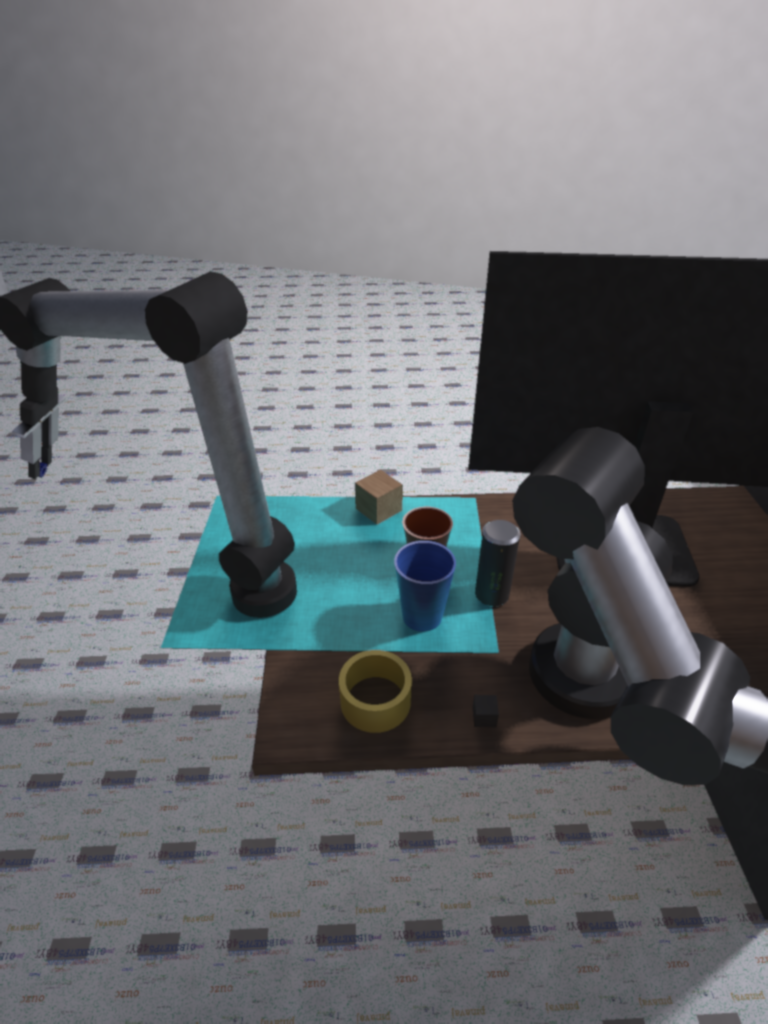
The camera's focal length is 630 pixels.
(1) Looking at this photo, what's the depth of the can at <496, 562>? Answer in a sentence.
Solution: Along the camera's viewing axis, the can at <496, 562> is 892 mm out.
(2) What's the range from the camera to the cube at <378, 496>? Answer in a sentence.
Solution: The cube at <378, 496> sits 1068 mm from the camera.
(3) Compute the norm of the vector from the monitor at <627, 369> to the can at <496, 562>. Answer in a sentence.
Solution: Measured point to point, the monitor at <627, 369> and the can at <496, 562> are 318 mm apart.
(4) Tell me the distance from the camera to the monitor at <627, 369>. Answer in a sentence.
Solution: The camera sees the monitor at <627, 369> at a depth of 854 mm.
